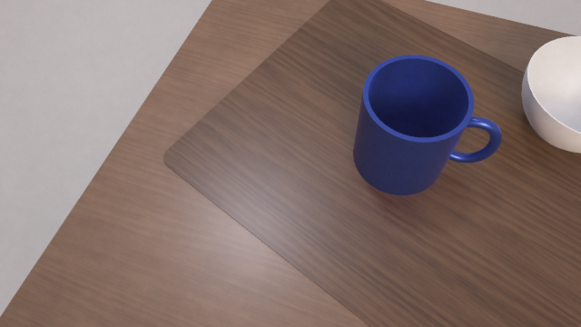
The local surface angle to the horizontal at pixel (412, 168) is 90 degrees.
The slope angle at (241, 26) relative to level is 0 degrees.
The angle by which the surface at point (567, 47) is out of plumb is 10 degrees.
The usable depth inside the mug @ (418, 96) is 9.5 centimetres.
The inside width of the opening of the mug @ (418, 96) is 8.6 centimetres.
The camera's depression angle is 60 degrees.
